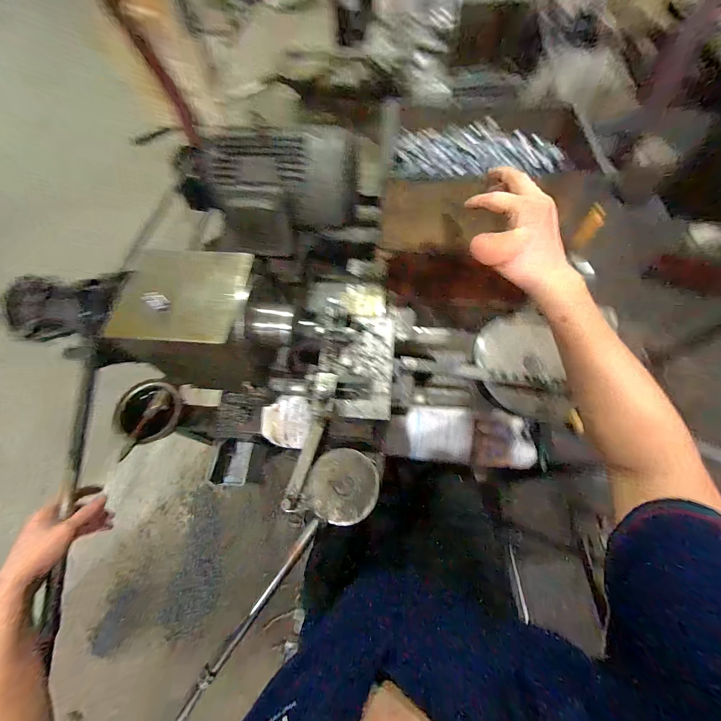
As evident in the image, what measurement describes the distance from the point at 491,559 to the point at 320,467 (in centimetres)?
35.4

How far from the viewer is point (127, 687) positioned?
97.2 cm

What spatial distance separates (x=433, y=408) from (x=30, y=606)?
24.33 inches

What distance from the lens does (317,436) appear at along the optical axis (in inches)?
18.45

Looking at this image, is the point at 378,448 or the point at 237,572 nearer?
the point at 378,448

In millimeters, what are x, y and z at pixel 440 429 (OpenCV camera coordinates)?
(158, 136, 616)

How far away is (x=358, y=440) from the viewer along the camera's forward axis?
0.48m

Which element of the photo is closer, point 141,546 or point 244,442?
point 244,442

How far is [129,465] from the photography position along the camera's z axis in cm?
127.4

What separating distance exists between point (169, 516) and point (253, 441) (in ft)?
2.83

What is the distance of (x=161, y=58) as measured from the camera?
0.67 m

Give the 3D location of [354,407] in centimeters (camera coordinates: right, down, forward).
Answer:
(-0.9, 7.1, 47.1)

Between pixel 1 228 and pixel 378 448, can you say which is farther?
pixel 1 228

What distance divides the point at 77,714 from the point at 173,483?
650 mm

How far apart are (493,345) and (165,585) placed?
1371mm

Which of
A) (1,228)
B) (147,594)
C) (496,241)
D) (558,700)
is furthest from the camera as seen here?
(147,594)

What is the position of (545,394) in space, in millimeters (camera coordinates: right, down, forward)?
(304, 56, 514)

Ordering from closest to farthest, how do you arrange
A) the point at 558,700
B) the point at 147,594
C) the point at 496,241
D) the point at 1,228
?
the point at 496,241, the point at 558,700, the point at 1,228, the point at 147,594

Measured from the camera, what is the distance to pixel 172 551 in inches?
47.20

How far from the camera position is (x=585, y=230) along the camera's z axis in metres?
0.86

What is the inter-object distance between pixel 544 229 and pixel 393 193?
0.34 m

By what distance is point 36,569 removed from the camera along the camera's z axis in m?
0.37

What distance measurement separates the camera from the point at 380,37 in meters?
1.03
